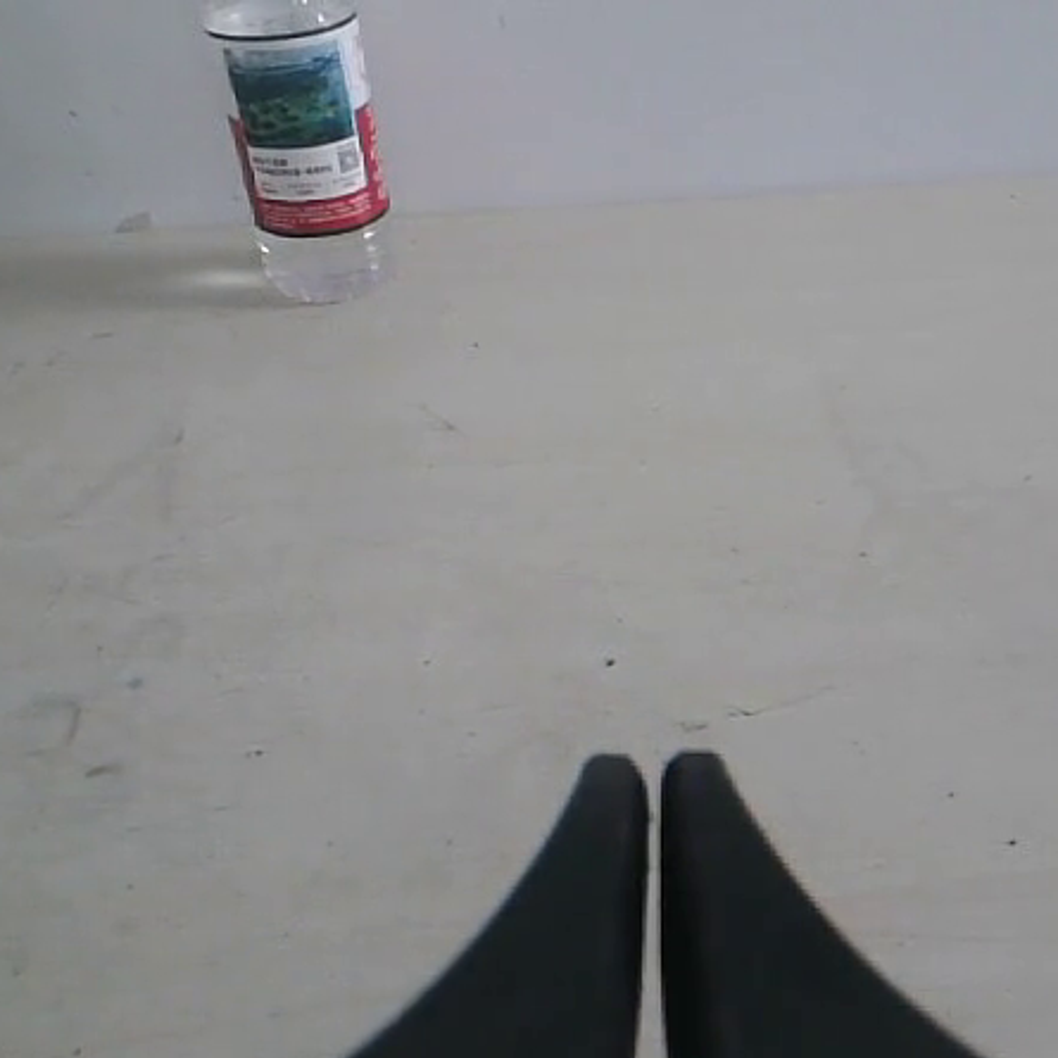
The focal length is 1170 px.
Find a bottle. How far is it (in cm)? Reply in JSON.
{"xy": [305, 131], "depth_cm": 53.5}
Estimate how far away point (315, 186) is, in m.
0.551
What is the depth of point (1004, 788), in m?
0.328
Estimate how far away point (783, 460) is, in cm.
46.5
